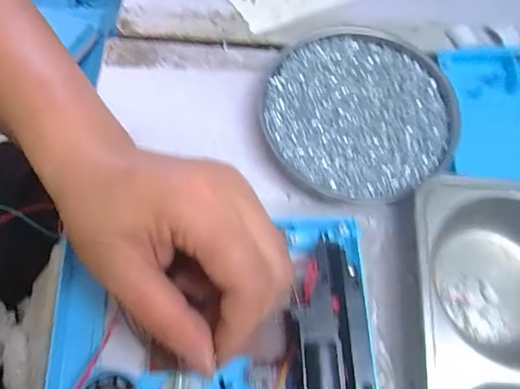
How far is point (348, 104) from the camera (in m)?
0.295
